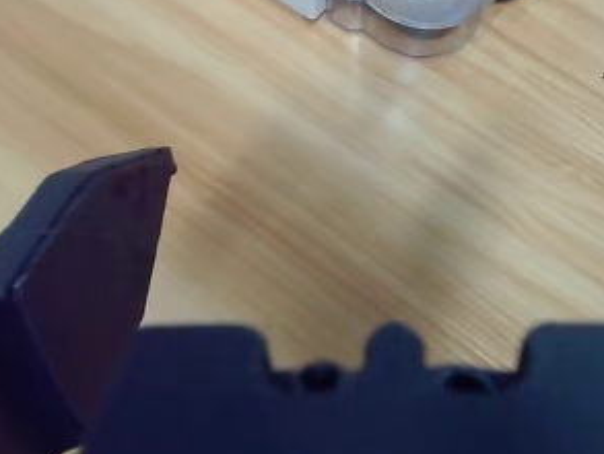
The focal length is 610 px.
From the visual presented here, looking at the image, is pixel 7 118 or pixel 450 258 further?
pixel 7 118

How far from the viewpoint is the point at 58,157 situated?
0.283 m

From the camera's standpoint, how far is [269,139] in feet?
0.921

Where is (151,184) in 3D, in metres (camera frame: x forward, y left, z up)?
(0.114, 0.027, 0.008)

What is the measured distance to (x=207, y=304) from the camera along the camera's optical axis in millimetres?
264

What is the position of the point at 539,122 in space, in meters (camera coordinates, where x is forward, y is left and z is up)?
(0.276, -0.112, 0.049)

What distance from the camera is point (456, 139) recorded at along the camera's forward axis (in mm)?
276

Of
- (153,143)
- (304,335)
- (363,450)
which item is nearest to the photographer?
(363,450)

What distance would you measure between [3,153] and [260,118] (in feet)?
0.363

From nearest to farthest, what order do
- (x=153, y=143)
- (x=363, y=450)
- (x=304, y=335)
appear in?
(x=363, y=450) → (x=304, y=335) → (x=153, y=143)

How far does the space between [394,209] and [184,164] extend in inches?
3.74

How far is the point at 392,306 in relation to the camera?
260mm

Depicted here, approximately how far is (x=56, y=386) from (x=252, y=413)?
0.043m

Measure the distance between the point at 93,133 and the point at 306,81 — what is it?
0.317 ft

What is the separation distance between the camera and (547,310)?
256mm

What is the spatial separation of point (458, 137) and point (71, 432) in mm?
224

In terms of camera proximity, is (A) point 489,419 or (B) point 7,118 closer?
(A) point 489,419

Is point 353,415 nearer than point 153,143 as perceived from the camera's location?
Yes

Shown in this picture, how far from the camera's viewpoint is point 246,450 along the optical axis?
0.050 metres

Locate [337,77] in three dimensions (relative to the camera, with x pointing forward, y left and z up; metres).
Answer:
(0.286, -0.016, 0.071)

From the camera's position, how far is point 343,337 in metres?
0.258

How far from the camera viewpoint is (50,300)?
84mm

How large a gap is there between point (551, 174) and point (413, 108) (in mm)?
71
